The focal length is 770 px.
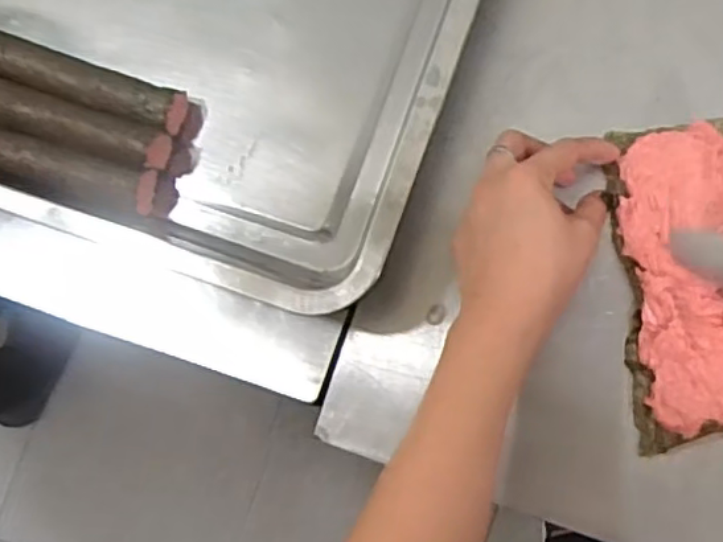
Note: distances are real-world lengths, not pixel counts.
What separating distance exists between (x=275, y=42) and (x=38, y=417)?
102.9 centimetres

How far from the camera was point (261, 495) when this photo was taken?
1.112 metres

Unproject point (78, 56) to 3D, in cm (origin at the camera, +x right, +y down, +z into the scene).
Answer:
(-17.5, -13.4, 52.9)

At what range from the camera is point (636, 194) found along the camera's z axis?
44.3 cm

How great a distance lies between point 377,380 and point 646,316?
16.1 centimetres

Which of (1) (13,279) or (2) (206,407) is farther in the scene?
(2) (206,407)

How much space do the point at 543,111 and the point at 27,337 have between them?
42.62 inches

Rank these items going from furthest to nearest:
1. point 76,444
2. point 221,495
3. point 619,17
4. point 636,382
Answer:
1. point 76,444
2. point 221,495
3. point 619,17
4. point 636,382

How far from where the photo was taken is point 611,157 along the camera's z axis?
0.442 m

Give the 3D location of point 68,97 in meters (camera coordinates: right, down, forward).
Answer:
(-0.178, -0.105, 0.515)

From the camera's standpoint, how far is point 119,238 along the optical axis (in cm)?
48.3

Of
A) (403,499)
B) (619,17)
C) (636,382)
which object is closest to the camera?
(403,499)

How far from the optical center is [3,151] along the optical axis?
52.2cm

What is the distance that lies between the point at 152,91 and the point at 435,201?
18.5 centimetres

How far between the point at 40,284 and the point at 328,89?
21.2cm

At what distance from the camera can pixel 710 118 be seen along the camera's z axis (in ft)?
1.452

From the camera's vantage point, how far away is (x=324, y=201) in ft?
1.615

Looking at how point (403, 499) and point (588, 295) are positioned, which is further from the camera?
point (588, 295)

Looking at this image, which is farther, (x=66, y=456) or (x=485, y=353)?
(x=66, y=456)

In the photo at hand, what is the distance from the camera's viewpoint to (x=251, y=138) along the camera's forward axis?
51.6 centimetres

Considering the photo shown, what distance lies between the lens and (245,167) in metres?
0.512

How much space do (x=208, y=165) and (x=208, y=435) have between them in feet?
2.552

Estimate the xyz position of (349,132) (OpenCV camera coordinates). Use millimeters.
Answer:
(-5, -85, 497)
